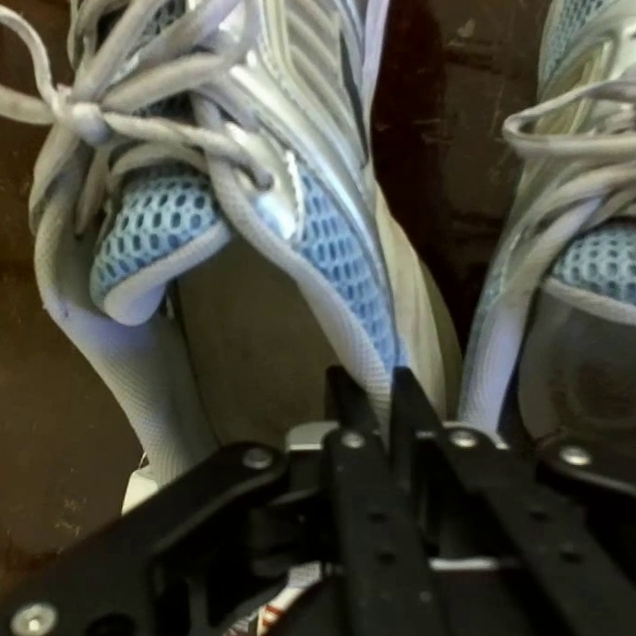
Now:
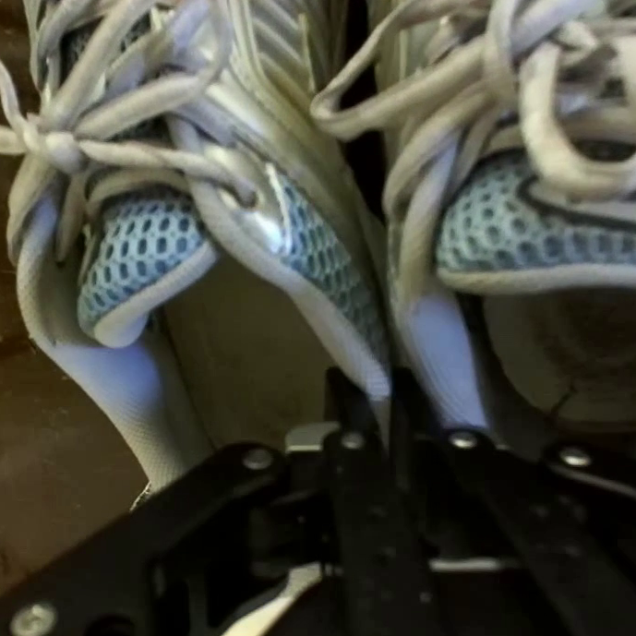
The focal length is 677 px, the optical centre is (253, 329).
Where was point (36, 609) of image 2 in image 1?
on the gripper
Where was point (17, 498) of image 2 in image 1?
[33, 401]
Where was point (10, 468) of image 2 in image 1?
[38, 372]
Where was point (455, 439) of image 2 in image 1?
on the gripper
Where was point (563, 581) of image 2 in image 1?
on the gripper
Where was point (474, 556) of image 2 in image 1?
on the gripper
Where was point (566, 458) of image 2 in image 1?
on the gripper
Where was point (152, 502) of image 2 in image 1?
on the gripper
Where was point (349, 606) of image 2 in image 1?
on the gripper
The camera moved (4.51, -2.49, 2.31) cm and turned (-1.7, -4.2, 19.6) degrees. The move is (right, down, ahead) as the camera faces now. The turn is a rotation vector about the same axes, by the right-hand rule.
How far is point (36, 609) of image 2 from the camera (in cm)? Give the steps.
Match in image 1: it moves with the camera, so can't triangulate
Depth by eye ~ 8.5 cm
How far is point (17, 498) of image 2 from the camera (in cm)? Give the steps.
Match in image 1: (33, 401)
Lens distortion: small
Without the rotation = (33, 401) rotated by (1.7, 4.2, -19.6) degrees = (119, 440)
Disparity in x = 119 - 17 = 102 px
Pixels from centre = 119 - 253 = -134 px
Depth = (focal length * move right - pixels from centre * move ahead) / disparity = (677 * 4.51 - (-134) * 2.31) / 102 = (3053.27 - (-309.54)) / 102 = 3362.81 / 102 = 33.0 cm
